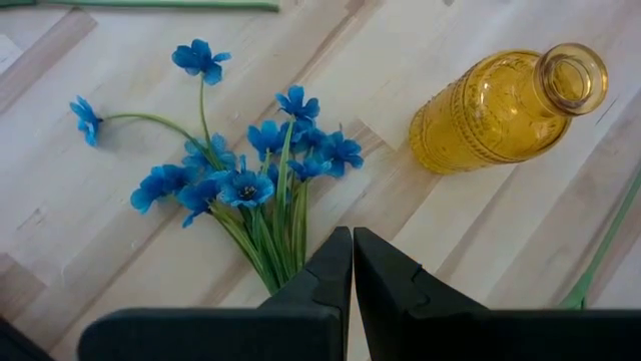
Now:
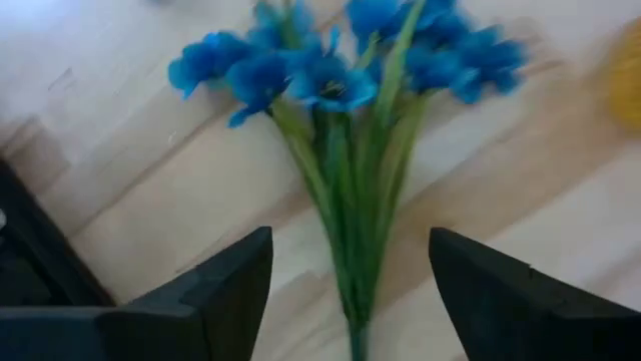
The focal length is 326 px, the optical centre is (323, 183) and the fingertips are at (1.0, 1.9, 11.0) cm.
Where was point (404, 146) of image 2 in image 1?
[302, 214]
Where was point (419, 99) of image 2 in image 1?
[304, 183]
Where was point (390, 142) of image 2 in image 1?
[294, 213]
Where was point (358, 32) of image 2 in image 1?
[257, 147]
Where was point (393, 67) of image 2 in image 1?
[282, 169]
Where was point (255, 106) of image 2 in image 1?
[199, 210]
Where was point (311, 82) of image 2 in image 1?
[235, 191]
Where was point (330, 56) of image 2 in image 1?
[243, 173]
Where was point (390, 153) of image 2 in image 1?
[295, 220]
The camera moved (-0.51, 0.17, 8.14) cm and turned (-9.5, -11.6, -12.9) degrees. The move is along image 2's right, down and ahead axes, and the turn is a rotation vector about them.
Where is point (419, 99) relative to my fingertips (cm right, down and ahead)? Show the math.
In image 1: (304, 183)
Lens distortion: small
Without the rotation = (304, 183) rotated by (9.5, 11.6, 12.9) degrees = (377, 132)
Parallax in x = 377 − 419 = -42 px
Pixels from centre = 377 − 323 = 54 px
Depth = (focal length × move right − pixels from centre × move ahead) ÷ parallax = (326 × (-0.51) − 54 × 8.14) ÷ (-42) = (-166.26 − 439.56) ÷ (-42) = -605.82 ÷ (-42) = 14.4 cm
Right of the camera = (x − centre x) × depth ÷ focal length = (419 − 323) × 14.4 ÷ 326 = 4.2 cm
Down from the camera = (y − centre y) × depth ÷ focal length = (99 − 183) × 14.4 ÷ 326 = -3.7 cm
Offset = (right, down, depth) − fingertips = (4.2, -3.7, 14.4) − (1.0, 1.9, 11.0) = (3.2, -5.6, 3.4) cm
Between the fingers? no
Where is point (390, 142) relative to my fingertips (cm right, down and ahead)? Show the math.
In image 1: (294, 213)
Lens distortion: small
Without the rotation = (294, 213) rotated by (9.5, 11.6, 12.9) degrees = (360, 159)
Parallax in x = 360 − 390 = -30 px
Pixels from centre = 360 − 323 = 37 px
Depth = (focal length × move right − pixels from centre × move ahead) ÷ parallax = (326 × (-0.51) − 37 × 8.14) ÷ (-30) = (-166.26 − 301.18) ÷ (-30) = -467.44 ÷ (-30) = 15.6 cm
Right of the camera = (x − centre x) × depth ÷ focal length = (390 − 323) × 15.6 ÷ 326 = 3.2 cm
Down from the camera = (y − centre y) × depth ÷ focal length = (142 − 183) × 15.6 ÷ 326 = -2.0 cm
Offset = (right, down, depth) − fingertips = (3.2, -2.0, 15.6) − (1.0, 1.9, 11.0) = (2.2, -3.9, 4.6) cm
Between the fingers? no
